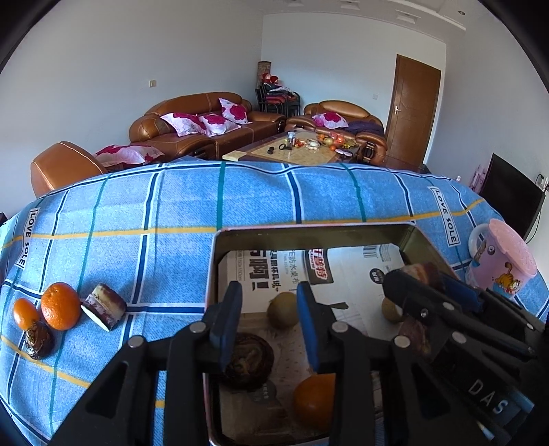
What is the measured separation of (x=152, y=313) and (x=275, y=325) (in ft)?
0.327

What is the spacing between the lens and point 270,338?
139 mm

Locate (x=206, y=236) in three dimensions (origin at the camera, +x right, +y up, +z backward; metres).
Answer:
(-0.059, -0.001, -0.194)

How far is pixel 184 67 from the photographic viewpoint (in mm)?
1938

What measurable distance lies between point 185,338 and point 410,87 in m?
4.350

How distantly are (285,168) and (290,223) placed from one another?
7.6 centimetres

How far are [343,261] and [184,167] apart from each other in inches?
7.84

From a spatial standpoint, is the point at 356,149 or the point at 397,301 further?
the point at 356,149

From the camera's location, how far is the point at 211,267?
0.129 metres

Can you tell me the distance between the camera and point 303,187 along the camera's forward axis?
21.9cm

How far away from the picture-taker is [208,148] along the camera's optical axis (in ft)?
5.826

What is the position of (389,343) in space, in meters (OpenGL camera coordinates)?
(0.048, -0.043, -0.065)

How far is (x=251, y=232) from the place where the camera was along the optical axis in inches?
6.53

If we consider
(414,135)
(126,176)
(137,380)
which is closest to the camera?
(137,380)

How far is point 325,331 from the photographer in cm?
7.5

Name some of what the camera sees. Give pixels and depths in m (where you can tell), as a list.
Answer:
- metal tin (220, 261)
- dark fruit (249, 360): 0.104 m
- kiwi (283, 310): 0.137 m

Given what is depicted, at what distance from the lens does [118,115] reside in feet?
4.990

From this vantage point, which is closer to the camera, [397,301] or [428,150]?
[397,301]
